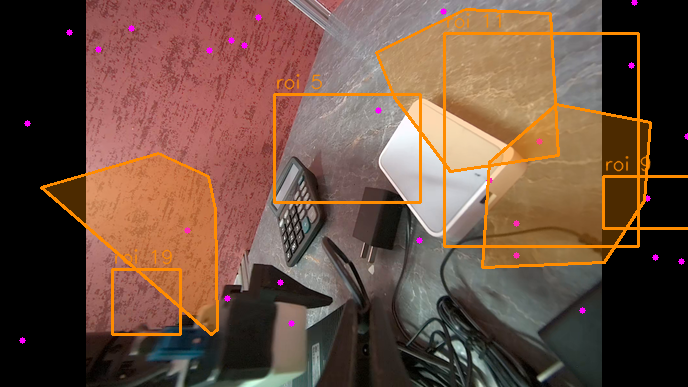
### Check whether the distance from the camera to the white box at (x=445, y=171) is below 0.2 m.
Yes

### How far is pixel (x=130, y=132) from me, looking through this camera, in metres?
Around 0.549 m

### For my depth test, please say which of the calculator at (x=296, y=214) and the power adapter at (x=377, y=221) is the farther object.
The calculator

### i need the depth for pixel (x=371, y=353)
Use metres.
Around 0.068 m

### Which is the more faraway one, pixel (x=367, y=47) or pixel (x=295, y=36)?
Pixel (x=295, y=36)

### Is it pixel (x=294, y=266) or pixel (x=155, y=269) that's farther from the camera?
Pixel (x=155, y=269)

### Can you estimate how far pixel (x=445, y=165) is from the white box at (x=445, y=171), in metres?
Around 0.004 m

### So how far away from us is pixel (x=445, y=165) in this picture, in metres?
Around 0.149 m

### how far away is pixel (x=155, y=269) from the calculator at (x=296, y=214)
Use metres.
Around 0.524 m

